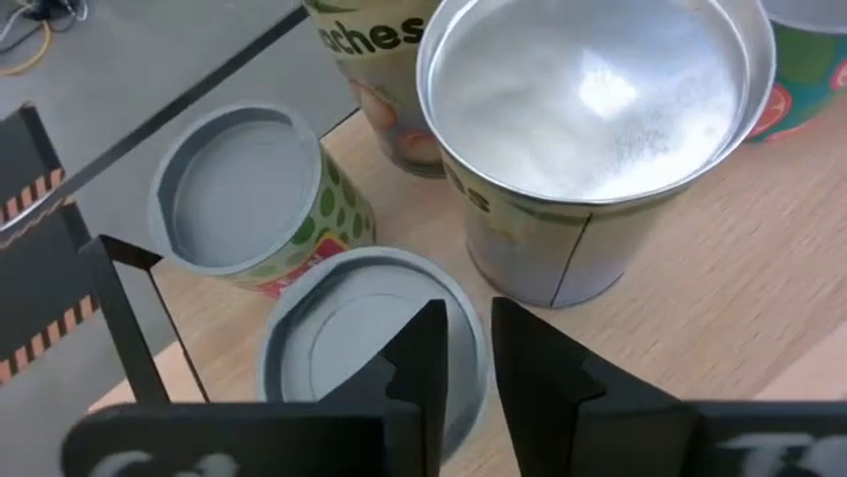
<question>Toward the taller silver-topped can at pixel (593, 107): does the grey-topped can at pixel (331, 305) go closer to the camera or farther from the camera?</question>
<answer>closer</answer>
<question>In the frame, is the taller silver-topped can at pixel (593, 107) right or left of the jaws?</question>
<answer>right</answer>
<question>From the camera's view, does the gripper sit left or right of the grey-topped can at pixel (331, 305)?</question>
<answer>right</answer>
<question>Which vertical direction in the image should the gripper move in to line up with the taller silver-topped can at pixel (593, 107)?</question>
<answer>up</answer>
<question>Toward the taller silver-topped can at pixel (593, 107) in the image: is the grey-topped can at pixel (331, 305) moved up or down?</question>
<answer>up</answer>
